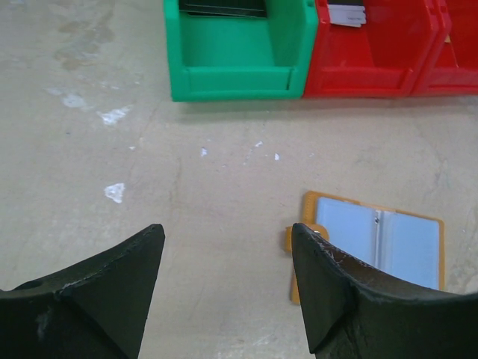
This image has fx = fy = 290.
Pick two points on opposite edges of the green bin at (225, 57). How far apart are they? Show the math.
Physical size ≈ 11.9 cm
Opposite edges: (167, 50), (311, 50)
Apparent size = 311 - 167 = 144 px
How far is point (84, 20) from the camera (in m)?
0.274
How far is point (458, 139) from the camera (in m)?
0.338
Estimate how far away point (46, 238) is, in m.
0.230
